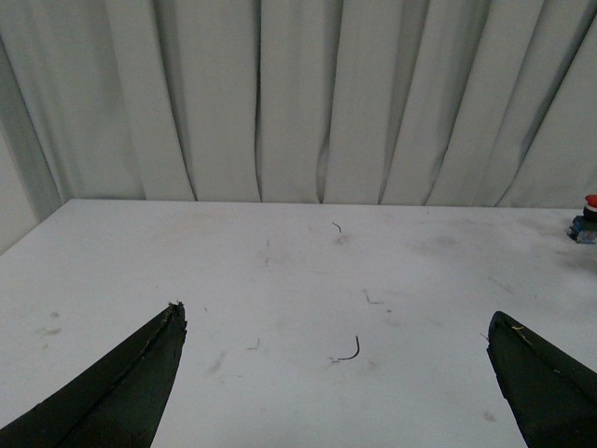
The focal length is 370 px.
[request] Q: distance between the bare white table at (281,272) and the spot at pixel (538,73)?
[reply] It's about 19.4 inches.
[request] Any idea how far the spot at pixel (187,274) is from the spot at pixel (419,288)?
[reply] approx 12.6 inches
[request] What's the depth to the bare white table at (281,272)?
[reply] It's roughly 20.9 inches from the lens.
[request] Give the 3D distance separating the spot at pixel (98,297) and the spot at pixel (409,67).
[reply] It comes to 21.6 inches.
